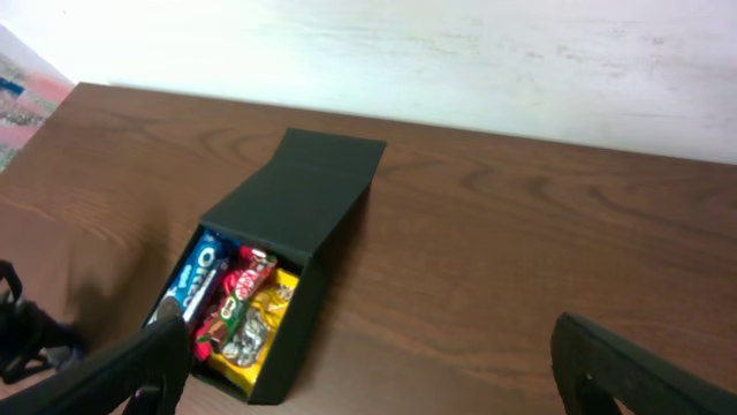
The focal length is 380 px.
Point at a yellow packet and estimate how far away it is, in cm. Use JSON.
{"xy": [238, 362], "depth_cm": 46.5}
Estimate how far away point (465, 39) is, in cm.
48.7
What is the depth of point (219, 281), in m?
0.514
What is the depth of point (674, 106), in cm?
45.4
